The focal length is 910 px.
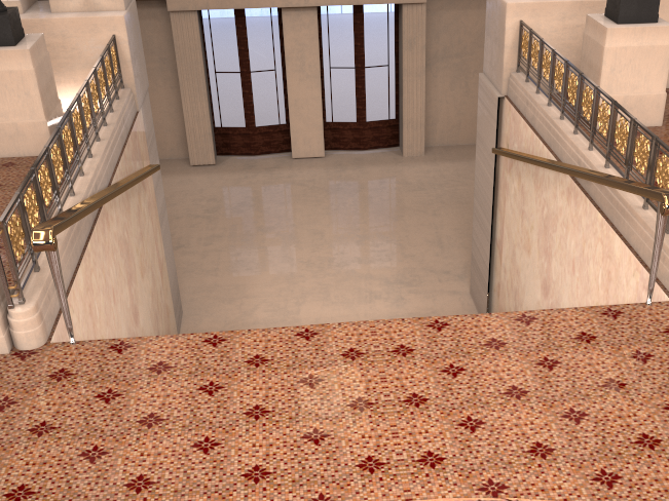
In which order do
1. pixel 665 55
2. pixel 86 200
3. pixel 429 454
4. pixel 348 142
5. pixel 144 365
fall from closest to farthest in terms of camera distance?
pixel 429 454 → pixel 144 365 → pixel 86 200 → pixel 665 55 → pixel 348 142

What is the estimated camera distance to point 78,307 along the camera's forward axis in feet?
21.3

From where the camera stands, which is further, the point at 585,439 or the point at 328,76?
the point at 328,76

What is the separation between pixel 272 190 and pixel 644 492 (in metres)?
12.6

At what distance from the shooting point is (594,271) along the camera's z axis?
24.2 ft

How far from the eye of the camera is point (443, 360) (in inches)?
208

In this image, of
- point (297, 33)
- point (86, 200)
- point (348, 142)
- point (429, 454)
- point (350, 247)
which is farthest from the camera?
point (348, 142)

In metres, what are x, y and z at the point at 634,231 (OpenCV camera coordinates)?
(2.19, -0.14, 6.58)

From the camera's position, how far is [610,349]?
5.33m

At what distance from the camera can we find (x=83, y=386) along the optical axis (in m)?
5.21

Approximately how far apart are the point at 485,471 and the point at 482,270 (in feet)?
24.1

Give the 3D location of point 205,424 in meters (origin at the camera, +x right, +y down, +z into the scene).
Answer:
(-0.69, 0.93, 4.81)

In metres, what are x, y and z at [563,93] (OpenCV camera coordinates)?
(2.11, -1.43, 8.51)

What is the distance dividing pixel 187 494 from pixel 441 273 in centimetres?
912

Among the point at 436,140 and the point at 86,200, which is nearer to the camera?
the point at 86,200

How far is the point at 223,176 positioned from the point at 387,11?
13.7ft

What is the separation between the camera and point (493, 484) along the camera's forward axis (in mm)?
4240

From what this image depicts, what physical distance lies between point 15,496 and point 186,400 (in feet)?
3.44

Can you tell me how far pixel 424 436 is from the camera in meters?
4.61

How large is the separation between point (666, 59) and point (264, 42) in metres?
9.51

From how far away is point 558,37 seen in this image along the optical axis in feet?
33.2

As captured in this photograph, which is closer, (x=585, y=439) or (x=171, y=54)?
(x=585, y=439)

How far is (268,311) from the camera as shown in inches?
482
